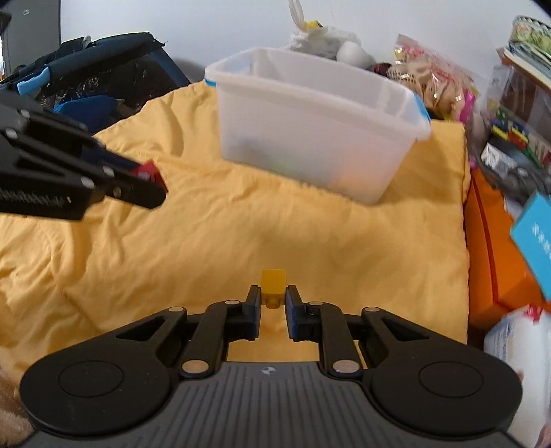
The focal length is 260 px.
Prompt: quick q: the spot at pixel (250,194) under 0.6 m from the cam?
Response: Yep

Prompt: Need depth of the spot at pixel (290,187) from the camera. Tell me briefly.
Response: Close to 0.319 m.

Prompt: Please determine how far apart the spot at pixel (481,126) and the spot at pixel (290,187) are. Tell me briefly.
Response: Somewhere around 0.561 m.

Prompt: Can you tell how far the spot at pixel (481,126) is from the camera? Tell me briefly.
Response: Maybe 0.446 m.

Prompt: Tell me the distance between the camera and the spot at pixel (428,46). Tell me briefly.
Response: Roughly 0.473 m from the viewpoint.

